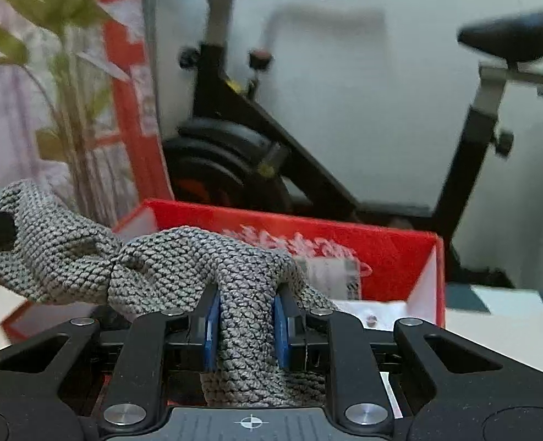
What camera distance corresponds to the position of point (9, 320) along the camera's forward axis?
0.868ft

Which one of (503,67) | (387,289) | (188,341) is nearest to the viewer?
(188,341)

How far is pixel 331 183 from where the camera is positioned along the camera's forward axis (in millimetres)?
887

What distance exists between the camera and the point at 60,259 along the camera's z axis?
0.172 meters

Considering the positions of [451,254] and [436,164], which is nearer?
[451,254]

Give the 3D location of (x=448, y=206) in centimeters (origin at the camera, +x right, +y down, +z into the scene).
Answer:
(36.7, -2.5, 79.6)

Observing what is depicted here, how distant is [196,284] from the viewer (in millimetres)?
139

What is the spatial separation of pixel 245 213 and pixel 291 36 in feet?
2.645

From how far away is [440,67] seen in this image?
36.44 inches

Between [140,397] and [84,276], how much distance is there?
0.390 feet

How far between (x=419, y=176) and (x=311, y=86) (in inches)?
15.28

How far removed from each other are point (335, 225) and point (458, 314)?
20.3cm

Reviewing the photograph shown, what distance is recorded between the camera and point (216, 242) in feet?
0.470

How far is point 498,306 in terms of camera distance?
0.444m

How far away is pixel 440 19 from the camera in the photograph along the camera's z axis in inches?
34.24

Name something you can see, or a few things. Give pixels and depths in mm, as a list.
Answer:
- white patterned cover (541, 341): 372 mm
- green plant (68, 33): 566 mm
- open red box (387, 259): 372 mm
- exercise bike (286, 145): 888 mm

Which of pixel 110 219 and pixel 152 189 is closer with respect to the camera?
pixel 110 219

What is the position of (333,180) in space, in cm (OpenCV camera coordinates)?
(13.5, -8.8, 89.1)
